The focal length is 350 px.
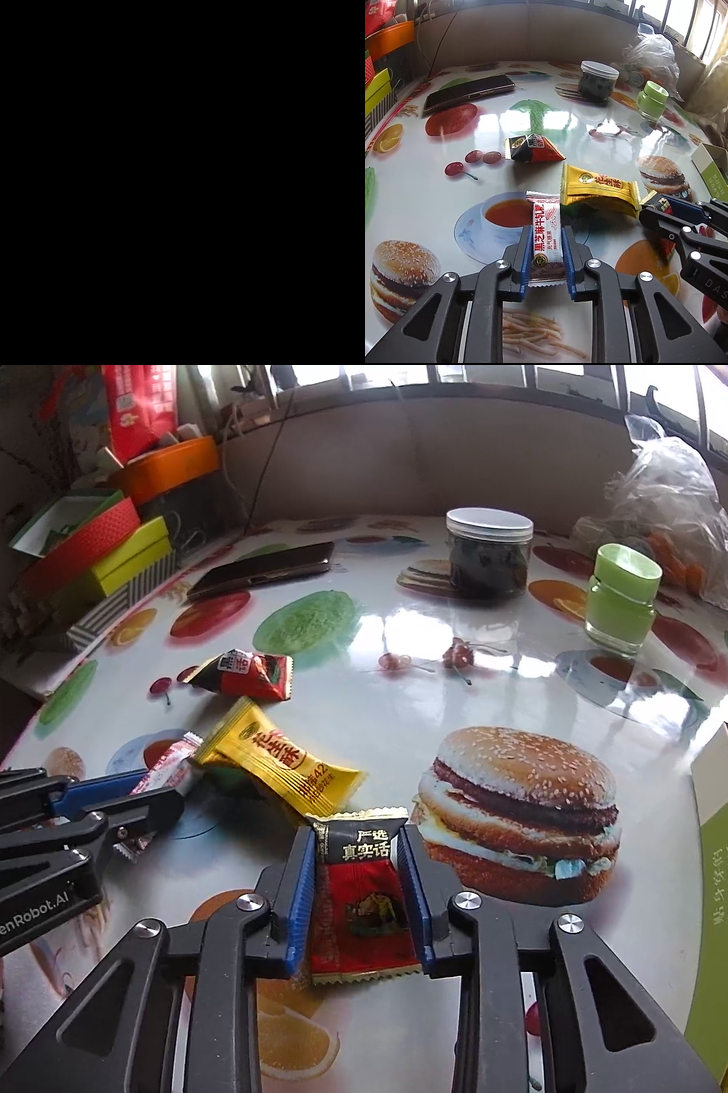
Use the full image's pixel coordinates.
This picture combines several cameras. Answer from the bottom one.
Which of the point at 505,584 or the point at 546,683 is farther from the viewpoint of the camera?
the point at 505,584

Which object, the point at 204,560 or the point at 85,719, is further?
the point at 204,560

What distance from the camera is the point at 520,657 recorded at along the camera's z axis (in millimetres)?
193

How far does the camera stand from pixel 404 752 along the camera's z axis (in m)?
0.158

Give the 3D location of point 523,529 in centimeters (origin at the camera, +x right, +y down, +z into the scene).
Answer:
(11.8, -14.8, 20.4)

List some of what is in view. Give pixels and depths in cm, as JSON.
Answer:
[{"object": "red packet", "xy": [362, 895], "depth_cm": 10.3}]

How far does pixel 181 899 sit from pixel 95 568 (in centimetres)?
44.9

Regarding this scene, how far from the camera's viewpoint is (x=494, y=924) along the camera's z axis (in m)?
0.065

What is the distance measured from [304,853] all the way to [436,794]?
65 mm

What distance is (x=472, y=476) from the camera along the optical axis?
1.245 feet

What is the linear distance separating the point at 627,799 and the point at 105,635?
0.515 m

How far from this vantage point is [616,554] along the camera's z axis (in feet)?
0.533

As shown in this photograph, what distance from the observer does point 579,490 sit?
1.053ft

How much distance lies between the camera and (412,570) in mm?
289

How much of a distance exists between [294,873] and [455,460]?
1.758 ft

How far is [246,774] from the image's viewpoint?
0.140 m

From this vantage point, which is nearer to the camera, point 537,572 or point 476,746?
point 476,746

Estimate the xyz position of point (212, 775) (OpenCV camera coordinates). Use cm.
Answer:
(-7.4, 2.2, 15.7)
